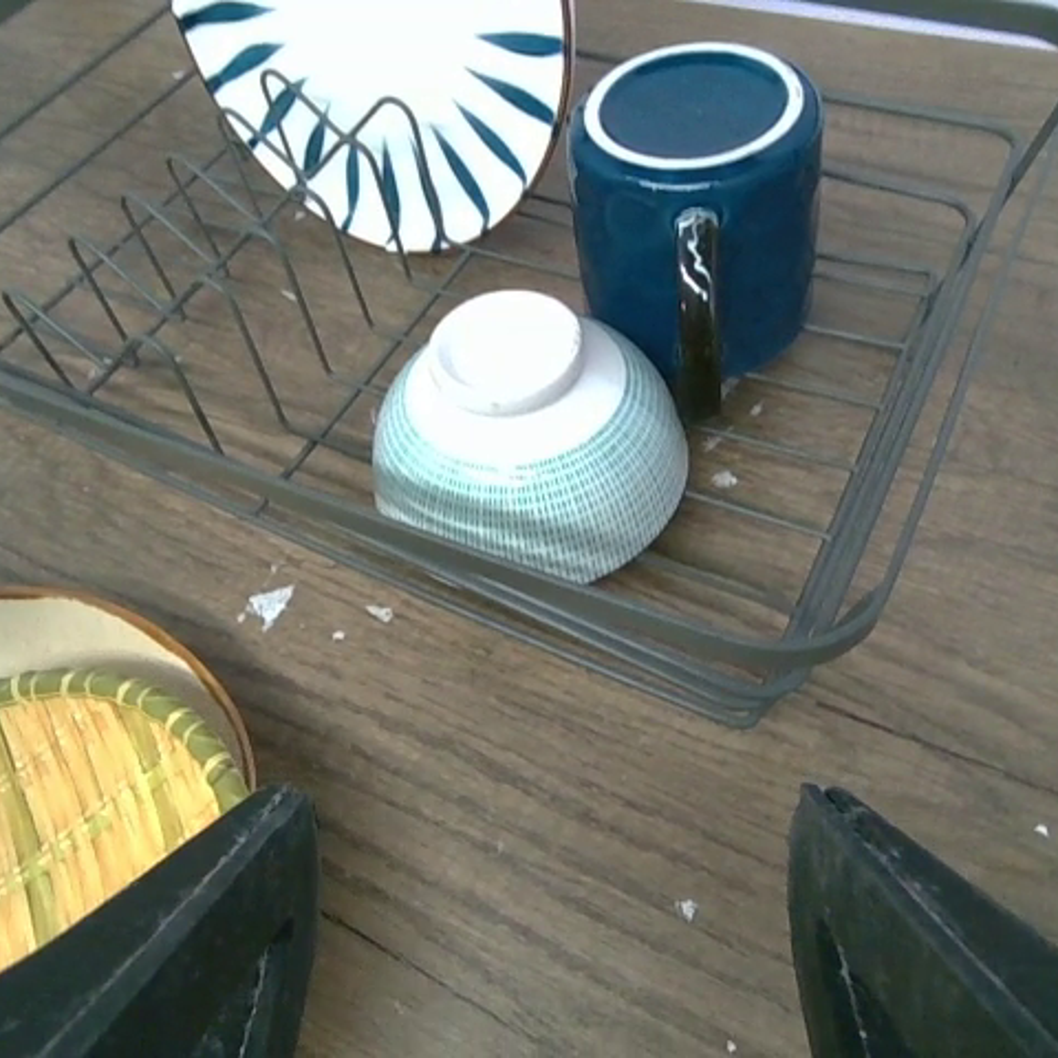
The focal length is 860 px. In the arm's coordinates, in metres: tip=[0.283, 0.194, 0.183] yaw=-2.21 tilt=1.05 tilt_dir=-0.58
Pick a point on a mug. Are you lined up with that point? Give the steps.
Mug: pixel (699, 137)
Spot straight below the gripper: (617, 1010)
Gap right in the image ≈ 0.039 m
Gap up in the image ≈ 0.227 m
Image right, in the arm's axes = (cos(yaw), sin(yaw)) = (cos(-2.21), sin(-2.21)) = (-0.597, -0.803)
Image up, in the arm's axes = (-sin(yaw), cos(yaw)) = (0.803, -0.597)
Move = gap right * image right + gap up * image up = 0.039 * (-0.597, -0.803) + 0.227 * (0.803, -0.597) = (0.159, -0.167) m
Target = tip + move = (0.283, 0.194) + (0.159, -0.167) = (0.442, 0.027) m
Distance to move = sqrt(0.159^2 + (-0.167)^2) = 0.231 m
Lined up (within 0.02 m)? 0.231 >= 0.02, so no
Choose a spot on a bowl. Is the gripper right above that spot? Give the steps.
Bowl: pixel (527, 439)
Spot straight below the gripper: (617, 1010)
Gap right in the image ≈ -0.018 m
Gap up in the image ≈ 0.145 m
Image right, in the arm's axes = (cos(yaw), sin(yaw)) = (cos(-2.21), sin(-2.21)) = (-0.597, -0.803)
Image up, in the arm's axes = (-sin(yaw), cos(yaw)) = (0.803, -0.597)
Move = gap right * image right + gap up * image up = -0.018 * (-0.597, -0.803) + 0.145 * (0.803, -0.597) = (0.127, -0.072) m
Target = tip + move = (0.283, 0.194) + (0.127, -0.072) = (0.410, 0.122) m
Distance to move = sqrt(0.127^2 + (-0.072)^2) = 0.146 m
Lined up (within 0.02 m)? 0.146 >= 0.02, so no
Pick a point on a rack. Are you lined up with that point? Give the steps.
Rack: pixel (214, 340)
Spot straight below the gripper: (617, 1010)
Gap right in the image ≈ -0.173 m
Gap up in the image ≈ 0.270 m
Image right, in the arm's axes = (cos(yaw), sin(yaw)) = (cos(-2.21), sin(-2.21)) = (-0.597, -0.803)
Image up, in the arm's axes = (-sin(yaw), cos(yaw)) = (0.803, -0.597)
Move = gap right * image right + gap up * image up = -0.173 * (-0.597, -0.803) + 0.270 * (0.803, -0.597) = (0.320, -0.022) m
Target = tip + move = (0.283, 0.194) + (0.320, -0.022) = (0.603, 0.172) m
Distance to move = sqrt(0.320^2 + (-0.022)^2) = 0.321 m
Lined up (within 0.02 m)? 0.321 >= 0.02, so no
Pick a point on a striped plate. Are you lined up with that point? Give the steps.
Striped plate: pixel (472, 71)
Spot straight below the gripper: (617, 1010)
Gap right in the image ≈ -0.041 m
Gap up in the image ≈ 0.322 m
Image right, in the arm's axes = (cos(yaw), sin(yaw)) = (cos(-2.21), sin(-2.21)) = (-0.597, -0.803)
Image up, in the arm's axes = (-sin(yaw), cos(yaw)) = (0.803, -0.597)
Move = gap right * image right + gap up * image up = -0.041 * (-0.597, -0.803) + 0.322 * (0.803, -0.597) = (0.283, -0.159) m
Target = tip + move = (0.283, 0.194) + (0.283, -0.159) = (0.566, 0.035) m
Distance to move = sqrt(0.283^2 + (-0.159)^2) = 0.325 m
Lined up (within 0.02 m)? 0.325 >= 0.02, so no
